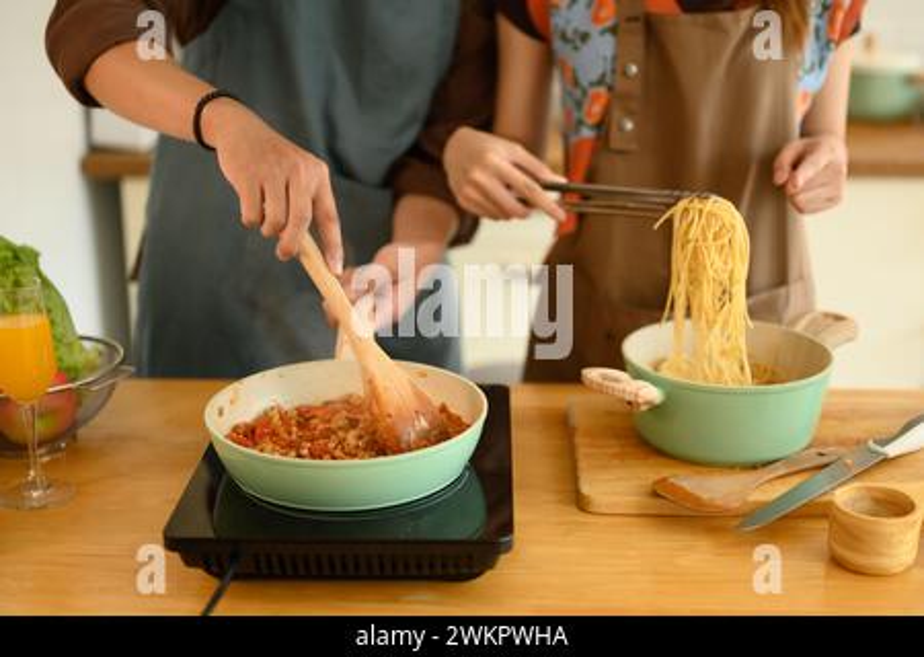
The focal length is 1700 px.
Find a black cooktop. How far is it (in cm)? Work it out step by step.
Position in the image: (358, 534)
Edges: (165, 543), (510, 506)
Size in the image = sqrt((510 - 165)^2 + (543 - 506)^2) = 347 px
Physical size: about 29.8 cm
Depth = focal length * physical size / size in the image = 1700 * 29.8 / 347 = 146.0 cm
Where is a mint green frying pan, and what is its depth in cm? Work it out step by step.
Position in the image: (339, 473)
Edges: (212, 436), (477, 444)
Size in the image = sqrt((477 - 212)^2 + (444 - 436)^2) = 265 px
Physical size: about 23.3 cm
Depth = focal length * physical size / size in the image = 1700 * 23.3 / 265 = 149.5 cm
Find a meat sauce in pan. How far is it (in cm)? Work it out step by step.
Position in the image: (333, 432)
Edges: (228, 434), (467, 428)
Size in the image = sqrt((467 - 228)^2 + (434 - 428)^2) = 239 px
Physical size: about 22.5 cm
Depth = focal length * physical size / size in the image = 1700 * 22.5 / 239 = 160.0 cm
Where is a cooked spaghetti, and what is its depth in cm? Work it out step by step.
Position in the image: (709, 294)
Edges: (703, 196), (713, 382)
Size in the image = sqrt((713 - 703)^2 + (382 - 196)^2) = 186 px
Physical size: about 19.4 cm
Depth = focal length * physical size / size in the image = 1700 * 19.4 / 186 = 177.3 cm
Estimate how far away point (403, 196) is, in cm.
212.8
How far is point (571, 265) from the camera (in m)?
2.120
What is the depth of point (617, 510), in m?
1.580
